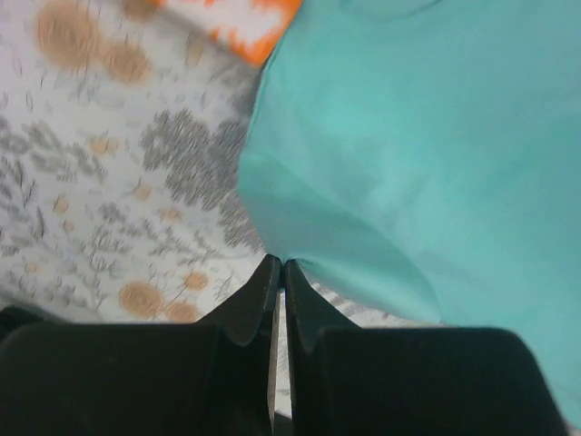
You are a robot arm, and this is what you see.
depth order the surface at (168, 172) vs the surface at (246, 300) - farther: The surface at (168, 172)
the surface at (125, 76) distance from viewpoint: 26.2 centimetres
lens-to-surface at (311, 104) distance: 28.2 centimetres
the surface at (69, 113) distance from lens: 26.8 centimetres
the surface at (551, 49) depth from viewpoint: 27.7 centimetres
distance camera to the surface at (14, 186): 28.5 centimetres
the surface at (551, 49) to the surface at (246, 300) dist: 32.6 centimetres
